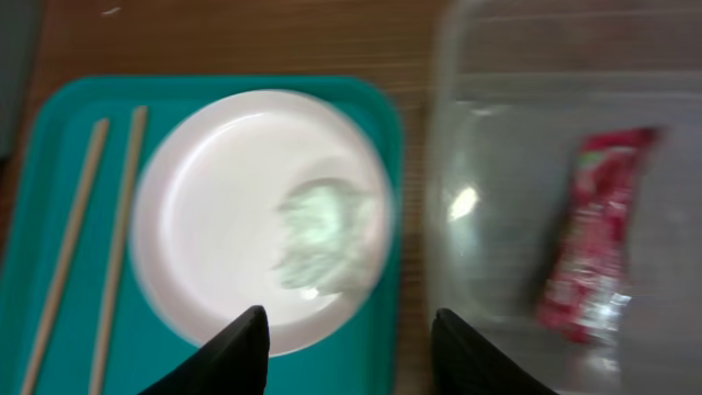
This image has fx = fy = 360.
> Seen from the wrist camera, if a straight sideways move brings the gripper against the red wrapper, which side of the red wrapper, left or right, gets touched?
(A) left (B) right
A
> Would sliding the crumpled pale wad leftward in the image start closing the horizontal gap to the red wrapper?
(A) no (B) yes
A
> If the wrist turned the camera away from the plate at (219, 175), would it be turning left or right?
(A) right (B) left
A
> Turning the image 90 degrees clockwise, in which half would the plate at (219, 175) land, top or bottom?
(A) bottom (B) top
B
